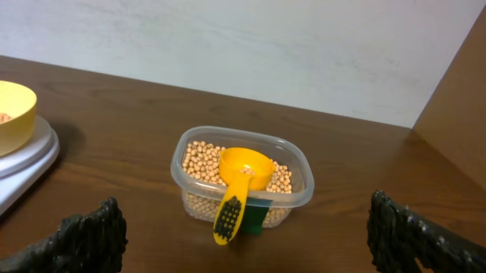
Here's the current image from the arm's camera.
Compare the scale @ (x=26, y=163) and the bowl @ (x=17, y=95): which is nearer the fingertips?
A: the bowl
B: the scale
B

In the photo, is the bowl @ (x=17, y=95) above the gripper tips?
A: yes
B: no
A

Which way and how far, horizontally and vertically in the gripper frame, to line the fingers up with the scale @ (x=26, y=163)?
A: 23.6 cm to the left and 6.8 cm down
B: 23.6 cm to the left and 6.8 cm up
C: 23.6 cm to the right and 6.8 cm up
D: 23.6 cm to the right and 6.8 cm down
A

